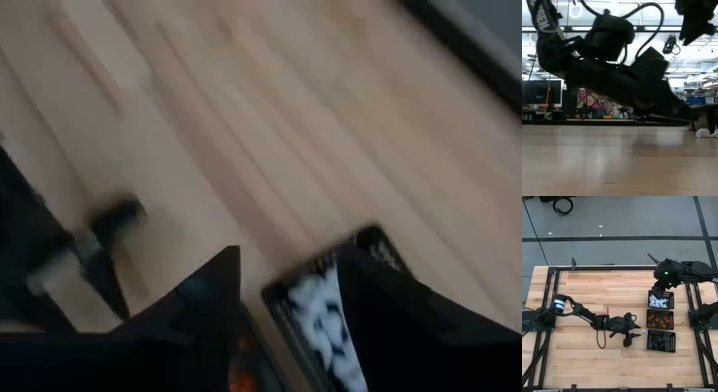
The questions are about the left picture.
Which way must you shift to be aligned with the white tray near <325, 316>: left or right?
Should be right.

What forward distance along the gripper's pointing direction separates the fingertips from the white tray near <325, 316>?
Something like 14.7 centimetres.

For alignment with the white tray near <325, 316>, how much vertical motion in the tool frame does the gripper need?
I'd say 14.2 centimetres down.

